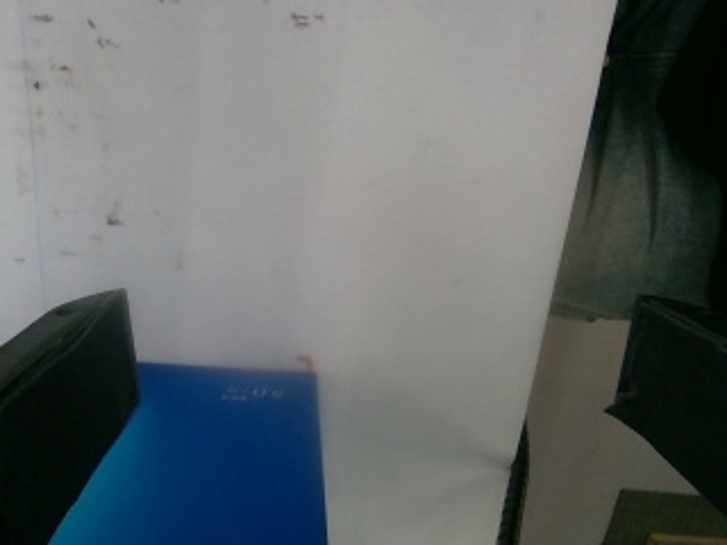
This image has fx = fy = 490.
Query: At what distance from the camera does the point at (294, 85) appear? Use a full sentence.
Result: Measured from the camera, the point at (294, 85) is 10.0in away.
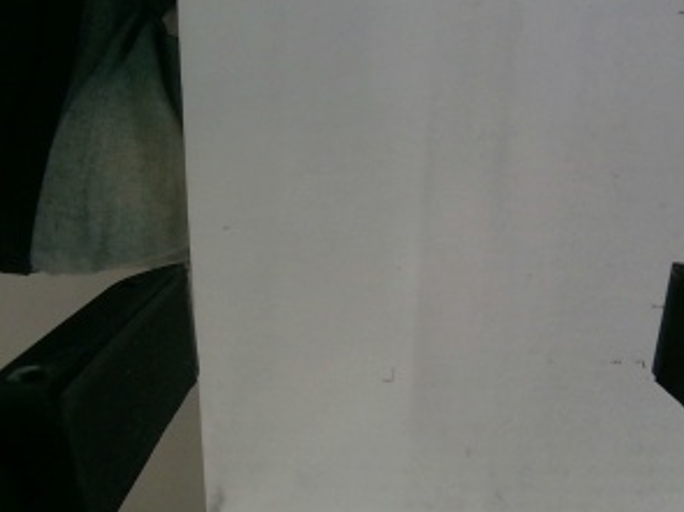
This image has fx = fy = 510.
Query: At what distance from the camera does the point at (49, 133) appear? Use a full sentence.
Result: Measured from the camera, the point at (49, 133) is 14.2in away.
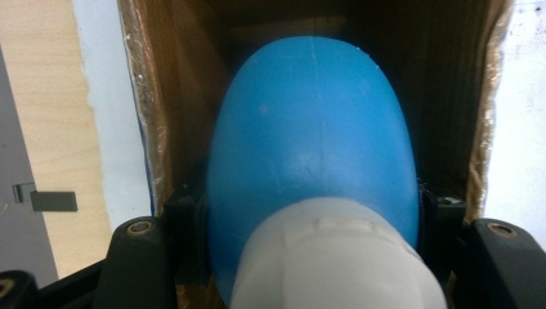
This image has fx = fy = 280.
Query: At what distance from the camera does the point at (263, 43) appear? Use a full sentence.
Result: Measured from the camera, the point at (263, 43) is 8.9in away.
